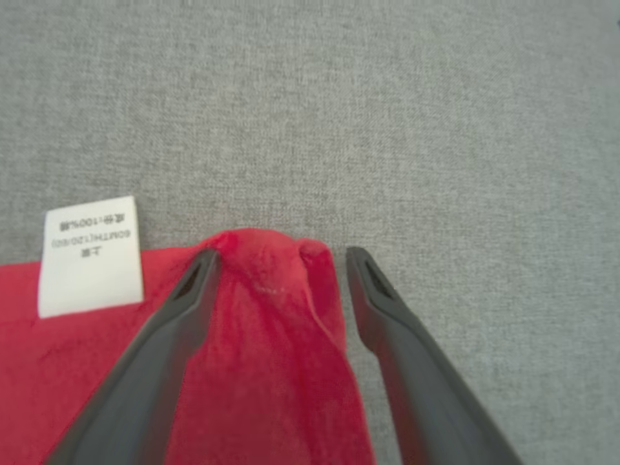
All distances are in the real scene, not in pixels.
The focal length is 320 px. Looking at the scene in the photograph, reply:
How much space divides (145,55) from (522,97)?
0.160 m

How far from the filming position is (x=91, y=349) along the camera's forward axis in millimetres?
81

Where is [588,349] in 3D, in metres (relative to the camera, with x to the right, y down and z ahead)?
(0.112, 0.048, 0.139)

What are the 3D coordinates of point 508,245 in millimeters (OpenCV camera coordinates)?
(77, 5, 133)

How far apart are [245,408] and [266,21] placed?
0.135 meters

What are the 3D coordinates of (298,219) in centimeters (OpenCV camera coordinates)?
(-0.4, -0.4, 10.7)

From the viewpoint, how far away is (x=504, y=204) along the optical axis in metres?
0.136

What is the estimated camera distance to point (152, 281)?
0.293 feet

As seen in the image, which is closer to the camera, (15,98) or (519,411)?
(15,98)

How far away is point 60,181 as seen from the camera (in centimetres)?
8.7

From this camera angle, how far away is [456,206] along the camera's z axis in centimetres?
12.8

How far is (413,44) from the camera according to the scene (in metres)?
0.138

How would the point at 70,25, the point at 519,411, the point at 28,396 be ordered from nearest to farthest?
the point at 28,396, the point at 70,25, the point at 519,411

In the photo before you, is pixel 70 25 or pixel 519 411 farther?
pixel 519 411

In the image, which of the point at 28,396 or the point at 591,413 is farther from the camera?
the point at 591,413

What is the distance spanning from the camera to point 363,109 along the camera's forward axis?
12.4 centimetres

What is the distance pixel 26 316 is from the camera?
0.256ft

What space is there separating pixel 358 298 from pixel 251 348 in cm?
3.4

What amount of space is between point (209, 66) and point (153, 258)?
7.0 centimetres

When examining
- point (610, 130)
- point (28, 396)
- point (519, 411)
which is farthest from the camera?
point (610, 130)

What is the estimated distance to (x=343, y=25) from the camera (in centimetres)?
12.9

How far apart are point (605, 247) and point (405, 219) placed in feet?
0.337

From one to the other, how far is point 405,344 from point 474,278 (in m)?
0.066
